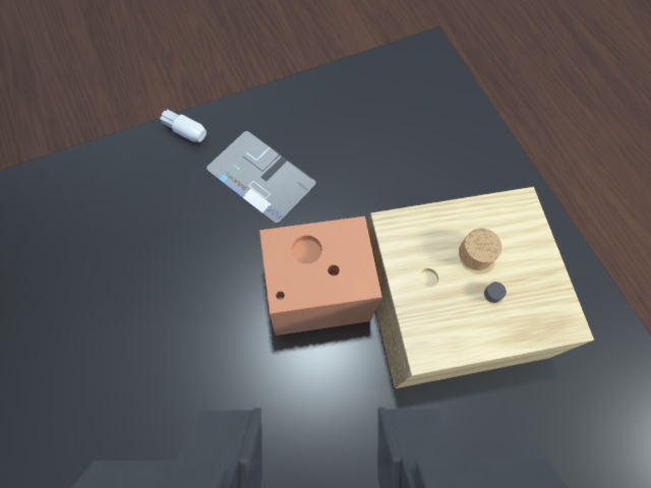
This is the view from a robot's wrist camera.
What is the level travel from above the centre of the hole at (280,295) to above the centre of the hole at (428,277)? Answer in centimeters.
10.3
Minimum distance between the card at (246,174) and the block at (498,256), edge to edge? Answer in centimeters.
6.9
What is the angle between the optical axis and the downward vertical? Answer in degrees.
23
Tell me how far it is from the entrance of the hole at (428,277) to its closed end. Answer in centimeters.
0.4
